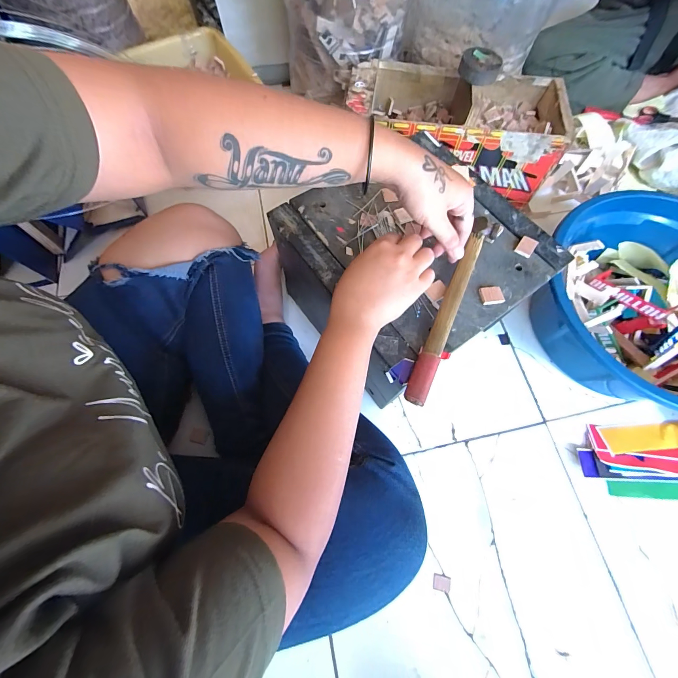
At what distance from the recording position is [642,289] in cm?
50.4

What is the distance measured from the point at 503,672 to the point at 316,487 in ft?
1.381

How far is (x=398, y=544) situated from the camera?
0.923ft

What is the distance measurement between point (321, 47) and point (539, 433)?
818 mm

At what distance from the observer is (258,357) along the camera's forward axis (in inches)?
17.79

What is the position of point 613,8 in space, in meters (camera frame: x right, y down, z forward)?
(0.645, -0.776, 0.722)

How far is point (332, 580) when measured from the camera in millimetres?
273

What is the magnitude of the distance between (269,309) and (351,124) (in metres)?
0.320

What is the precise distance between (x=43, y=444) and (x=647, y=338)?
0.798 meters

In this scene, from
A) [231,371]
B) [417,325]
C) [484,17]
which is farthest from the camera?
[484,17]

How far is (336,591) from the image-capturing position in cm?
27.3

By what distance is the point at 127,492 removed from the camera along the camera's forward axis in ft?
0.600

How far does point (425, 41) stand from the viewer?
589 mm

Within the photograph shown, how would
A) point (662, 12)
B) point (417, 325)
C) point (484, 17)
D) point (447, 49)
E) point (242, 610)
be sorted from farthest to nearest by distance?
point (662, 12), point (447, 49), point (484, 17), point (417, 325), point (242, 610)

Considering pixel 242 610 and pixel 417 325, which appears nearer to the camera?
pixel 242 610

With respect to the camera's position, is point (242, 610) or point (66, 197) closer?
point (242, 610)

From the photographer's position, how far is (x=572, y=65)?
0.680 m

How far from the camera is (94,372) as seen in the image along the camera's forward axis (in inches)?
9.36

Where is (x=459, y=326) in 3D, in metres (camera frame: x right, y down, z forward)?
(0.135, -0.014, 0.345)

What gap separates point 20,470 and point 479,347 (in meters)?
0.580

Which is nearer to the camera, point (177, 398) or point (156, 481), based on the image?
point (156, 481)

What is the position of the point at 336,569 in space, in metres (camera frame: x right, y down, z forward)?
(-0.002, 0.206, 0.274)

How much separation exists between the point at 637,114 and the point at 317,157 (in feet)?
3.286
